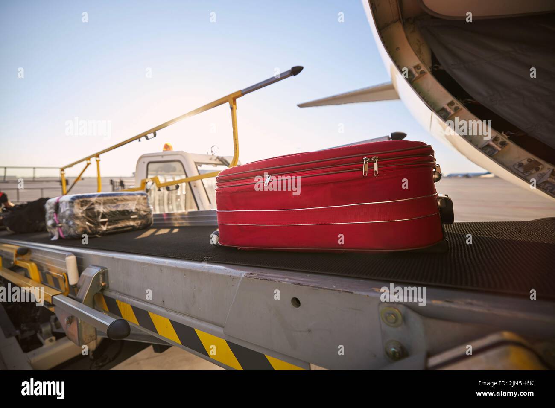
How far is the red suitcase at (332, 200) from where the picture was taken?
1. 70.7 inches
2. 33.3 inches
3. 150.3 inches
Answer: 2
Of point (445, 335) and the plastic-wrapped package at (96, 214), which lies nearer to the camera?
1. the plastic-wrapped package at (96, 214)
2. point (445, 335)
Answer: 2
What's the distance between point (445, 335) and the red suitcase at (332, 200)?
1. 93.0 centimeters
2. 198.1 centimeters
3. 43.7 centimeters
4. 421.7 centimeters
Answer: 3
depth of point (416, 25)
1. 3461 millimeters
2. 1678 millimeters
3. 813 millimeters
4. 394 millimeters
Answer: 2
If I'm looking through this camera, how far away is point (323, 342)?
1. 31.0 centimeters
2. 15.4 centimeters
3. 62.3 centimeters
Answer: 3
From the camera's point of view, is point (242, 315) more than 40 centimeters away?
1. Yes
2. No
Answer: 1
